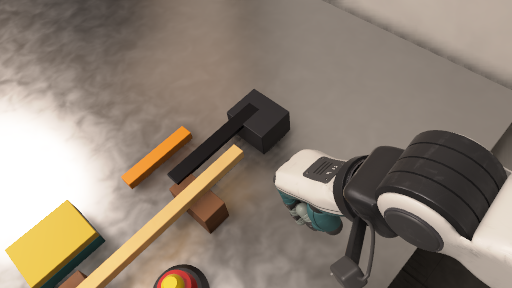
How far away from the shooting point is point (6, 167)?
1069mm

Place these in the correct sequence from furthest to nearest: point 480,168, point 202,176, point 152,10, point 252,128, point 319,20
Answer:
point 152,10
point 319,20
point 252,128
point 202,176
point 480,168

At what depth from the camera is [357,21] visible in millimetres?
1252

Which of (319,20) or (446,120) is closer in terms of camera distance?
(446,120)

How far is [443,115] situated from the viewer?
40.48 inches

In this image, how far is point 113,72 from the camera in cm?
123.0

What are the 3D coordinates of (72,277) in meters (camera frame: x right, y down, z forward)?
(-0.366, 0.266, 0.812)

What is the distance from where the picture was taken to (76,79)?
122.8 centimetres

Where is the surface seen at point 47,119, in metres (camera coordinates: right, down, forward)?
(-0.588, -0.069, 1.149)

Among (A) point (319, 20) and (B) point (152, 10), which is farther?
(B) point (152, 10)

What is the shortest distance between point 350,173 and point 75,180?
0.853 m

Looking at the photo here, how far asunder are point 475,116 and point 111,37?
3.599ft

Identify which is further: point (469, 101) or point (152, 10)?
point (152, 10)

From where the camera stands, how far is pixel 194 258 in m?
0.883

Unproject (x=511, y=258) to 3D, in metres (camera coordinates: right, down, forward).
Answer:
(0.154, 0.069, 0.245)

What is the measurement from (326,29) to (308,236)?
666mm

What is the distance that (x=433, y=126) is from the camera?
1.013 metres

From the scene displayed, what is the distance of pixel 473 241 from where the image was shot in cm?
26.1

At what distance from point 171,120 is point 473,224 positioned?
0.923 m

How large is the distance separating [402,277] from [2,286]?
1.442 meters

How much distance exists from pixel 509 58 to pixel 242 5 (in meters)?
0.794

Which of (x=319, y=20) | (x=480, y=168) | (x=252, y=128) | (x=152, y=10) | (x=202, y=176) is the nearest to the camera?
(x=480, y=168)

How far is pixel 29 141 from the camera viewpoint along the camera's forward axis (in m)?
1.110
